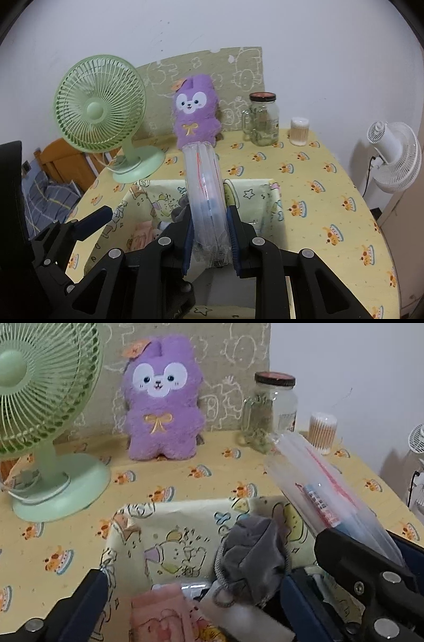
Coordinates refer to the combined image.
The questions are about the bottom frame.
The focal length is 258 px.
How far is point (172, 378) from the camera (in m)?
0.382
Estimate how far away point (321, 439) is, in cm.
43.8
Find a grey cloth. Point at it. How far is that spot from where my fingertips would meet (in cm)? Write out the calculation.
Where the fingertips would meet: pixel (192, 570), depth ≈ 13.1 cm
Grey cloth: pixel (253, 555), depth ≈ 15.2 cm
Ahead = object depth - fingertip depth = 15.2 - 13.1 = 2.1 cm
Right of the fingertips ≈ 3.7 cm
Down from the fingertips ≈ -0.3 cm
Straight-line distance = √(ahead² + right² + down²) = √(2.1² + 3.7² + (-0.3)²) = 4.3 cm
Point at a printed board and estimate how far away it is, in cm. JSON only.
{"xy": [232, 337], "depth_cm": 41.6}
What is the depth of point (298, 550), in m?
0.207
